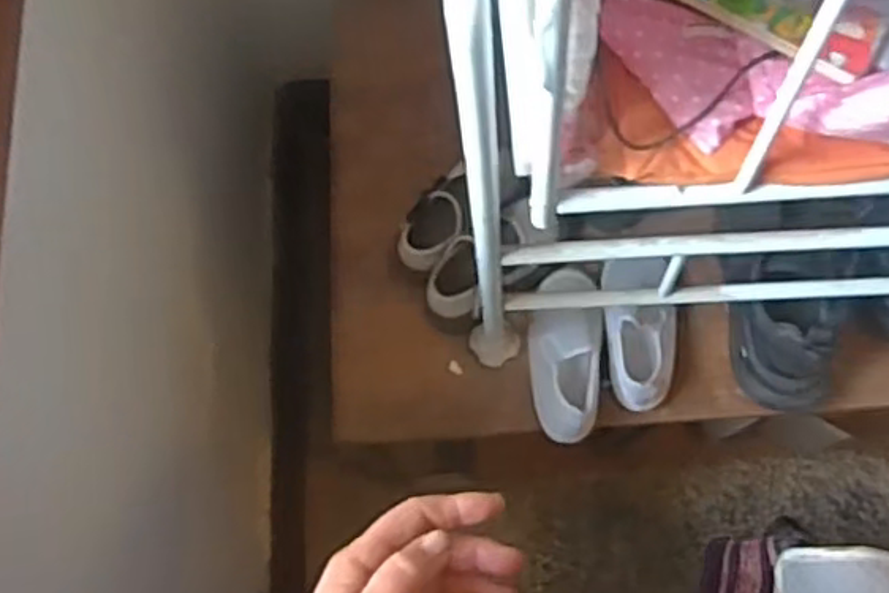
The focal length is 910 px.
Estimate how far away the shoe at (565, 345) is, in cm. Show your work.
Opposite edges: (564, 267), (564, 444)
Real span across the line of sight ≈ 18.3 cm
Span in pixels = 444 - 267 = 177 px
Distance from the camera = focal length × real span / span in pixels = 910 × 18.3 / 177 = 94.1 cm
